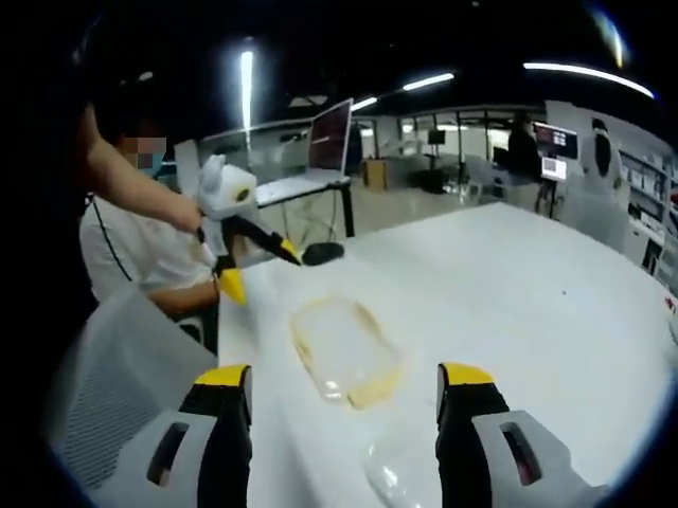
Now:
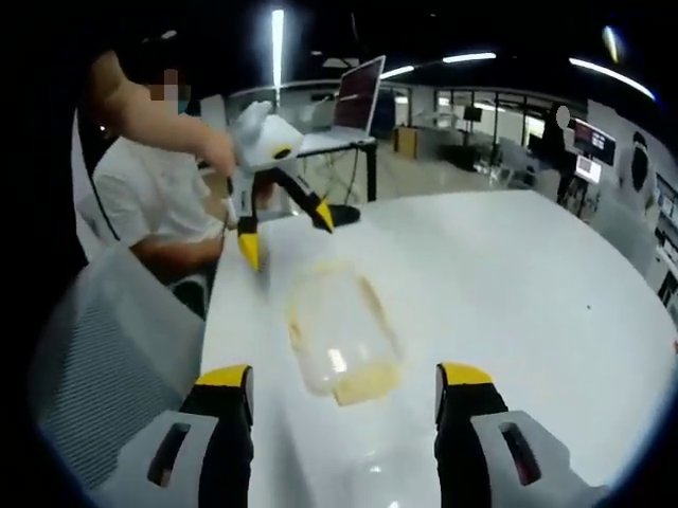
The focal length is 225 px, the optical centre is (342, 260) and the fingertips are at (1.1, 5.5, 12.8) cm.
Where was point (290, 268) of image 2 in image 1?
[288, 300]
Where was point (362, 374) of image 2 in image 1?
[368, 383]
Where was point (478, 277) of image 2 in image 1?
[459, 288]
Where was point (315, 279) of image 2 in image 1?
[313, 308]
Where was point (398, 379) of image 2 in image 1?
[402, 384]
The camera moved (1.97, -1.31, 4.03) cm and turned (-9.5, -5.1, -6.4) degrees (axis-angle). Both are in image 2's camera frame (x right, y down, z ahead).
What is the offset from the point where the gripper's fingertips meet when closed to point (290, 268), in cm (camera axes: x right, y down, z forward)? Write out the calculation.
In image 1: (288, 300)
Lens distortion: small
Corrected for the turn = (288, 300) rotated by (9.5, 5.1, 6.4) degrees = (307, 257)
Shift in x = 307 - 290 = 17 px
Pixels from centre = 307 - 342 = -35 px
Depth = (focal length × move right - pixels from centre × move ahead) / shift = (225 × 1.97 - (-35) × 4.03) / 17 = (443.25 - (-141.05)) / 17 = 584.3 / 17 = 34.4 cm
Right of the camera = (x - centre x) × depth / focal length = (290 - 342) × 34.4 / 225 = -8.0 cm
Down from the camera = (y - centre y) × depth / focal length = (268 - 260) × 34.4 / 225 = 1.2 cm
Offset = (right, down, depth) - fingertips = (-8.0, 1.2, 34.4) - (1.1, 5.5, 12.8) = (-9.1, -4.3, 21.6) cm
Would the fingertips close on that exact spot? no
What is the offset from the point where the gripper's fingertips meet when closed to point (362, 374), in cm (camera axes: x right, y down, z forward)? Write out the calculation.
In image 1: (368, 383)
Lens distortion: too large to triangulate
Estimated depth ≈ 20.3 cm
Right of the camera ≈ 2.0 cm
Down from the camera ≈ 11.3 cm
Offset = (right, down, depth) - fingertips = (2.0, 11.3, 20.3) - (1.1, 5.5, 12.8) = (0.9, 5.8, 7.5) cm
Would the fingertips close on that exact spot? no
